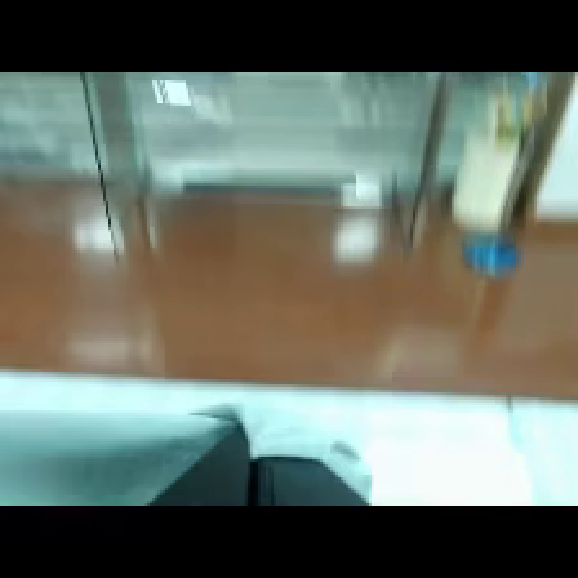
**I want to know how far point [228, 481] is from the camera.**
Estimated at 14.4 cm.

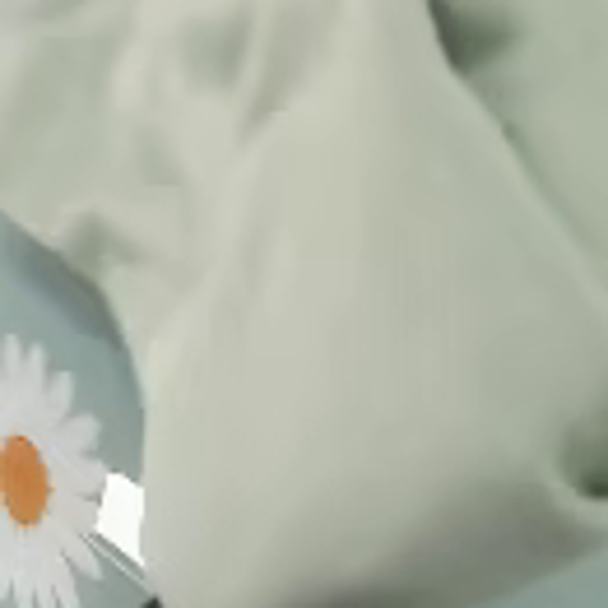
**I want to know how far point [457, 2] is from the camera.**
Estimated at 30.4 cm.

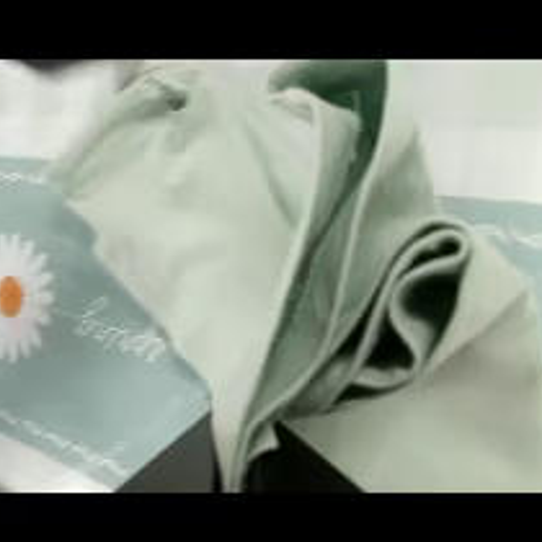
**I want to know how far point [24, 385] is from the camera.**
Estimated at 53.8 cm.

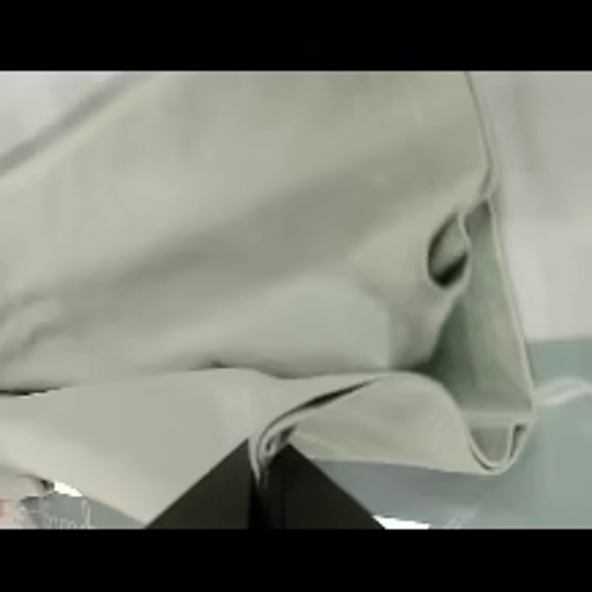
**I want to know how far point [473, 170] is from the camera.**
Estimated at 22.3 cm.

